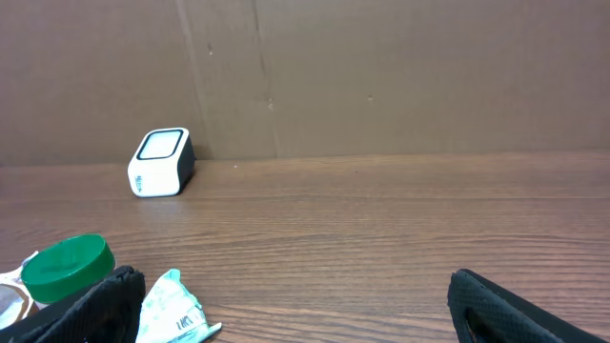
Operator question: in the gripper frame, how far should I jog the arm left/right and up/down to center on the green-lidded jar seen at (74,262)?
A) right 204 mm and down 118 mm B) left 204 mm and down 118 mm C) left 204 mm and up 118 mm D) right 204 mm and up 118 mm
B) left 204 mm and down 118 mm
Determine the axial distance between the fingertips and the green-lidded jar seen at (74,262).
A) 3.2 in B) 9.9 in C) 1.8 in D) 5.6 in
D) 5.6 in
